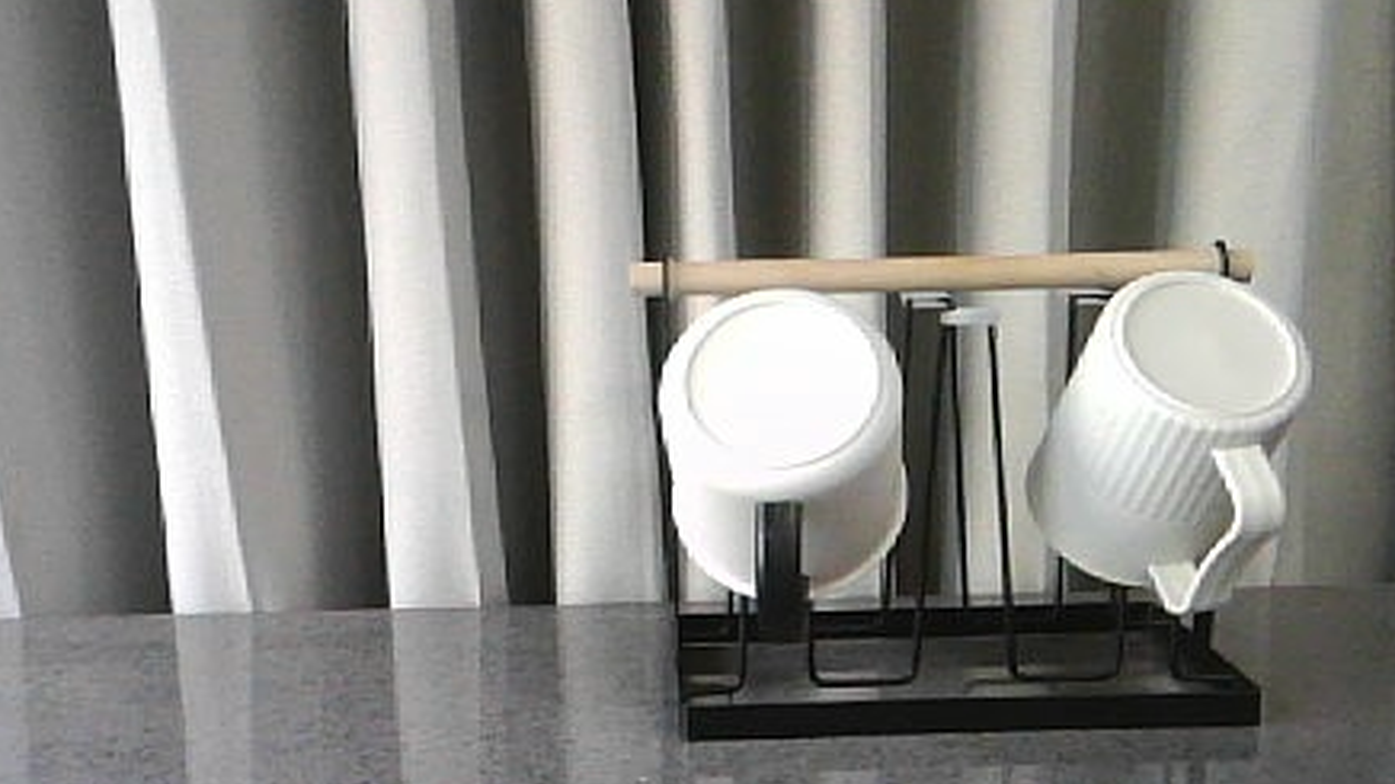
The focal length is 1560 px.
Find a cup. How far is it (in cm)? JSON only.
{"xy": [1153, 481], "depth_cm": 56.1}
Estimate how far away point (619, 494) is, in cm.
78.0
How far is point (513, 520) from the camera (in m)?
0.797
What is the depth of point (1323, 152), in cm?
74.8
